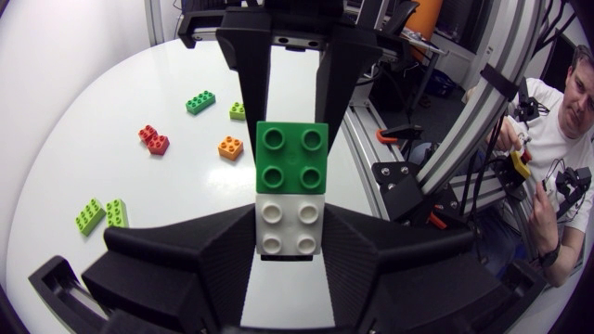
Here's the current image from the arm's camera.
Question: Would a student be correct in claiming the camera is closer to the small orange brick near (232,145) than to the white square plastic duplo brick near (290,213)?
Answer: No

Question: A helper must lay a rope straight from the camera to one object. Which requires the shortest rope, the dark green two-by-two plastic brick near (291,143) or the small orange brick near (232,145)?
Answer: The dark green two-by-two plastic brick

